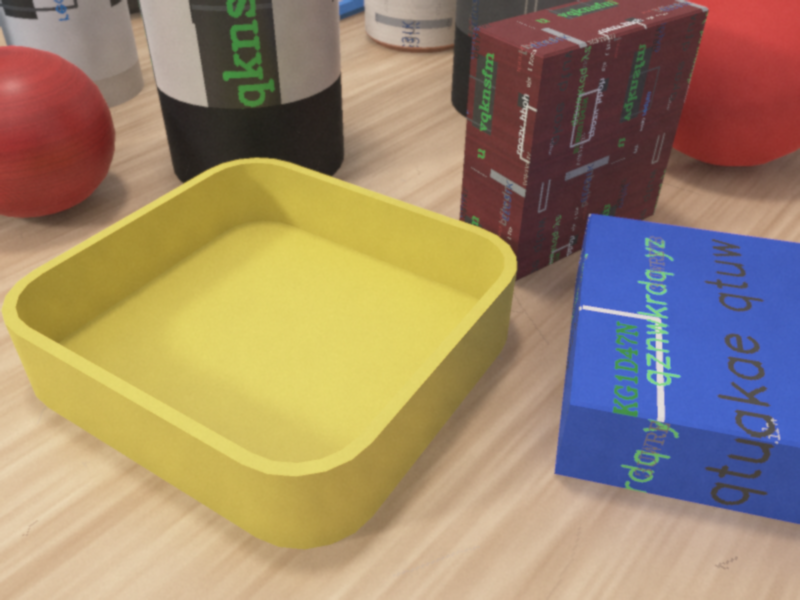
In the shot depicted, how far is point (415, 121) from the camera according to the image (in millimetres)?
360

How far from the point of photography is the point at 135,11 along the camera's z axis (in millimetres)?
473

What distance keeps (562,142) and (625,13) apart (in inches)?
1.89

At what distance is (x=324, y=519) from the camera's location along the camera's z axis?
17.0 centimetres

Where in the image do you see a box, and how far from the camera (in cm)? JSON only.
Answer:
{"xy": [573, 119], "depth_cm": 23.1}

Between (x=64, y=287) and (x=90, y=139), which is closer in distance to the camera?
(x=64, y=287)

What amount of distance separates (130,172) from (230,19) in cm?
9.5

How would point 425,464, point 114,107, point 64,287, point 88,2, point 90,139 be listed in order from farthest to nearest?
point 114,107, point 88,2, point 90,139, point 64,287, point 425,464

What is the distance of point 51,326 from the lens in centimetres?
22.3

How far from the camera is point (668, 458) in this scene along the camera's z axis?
7.07 inches

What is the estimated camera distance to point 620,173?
26.3 centimetres

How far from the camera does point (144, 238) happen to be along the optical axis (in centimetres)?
24.3

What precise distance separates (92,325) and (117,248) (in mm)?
26

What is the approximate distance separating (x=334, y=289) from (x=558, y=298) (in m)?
0.08

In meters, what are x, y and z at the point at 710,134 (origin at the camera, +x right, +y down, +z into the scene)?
(0.126, -0.067, 0.297)

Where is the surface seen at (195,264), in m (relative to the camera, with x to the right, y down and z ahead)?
(-0.073, -0.013, 0.260)

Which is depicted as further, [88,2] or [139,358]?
[88,2]

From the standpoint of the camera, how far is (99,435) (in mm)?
200
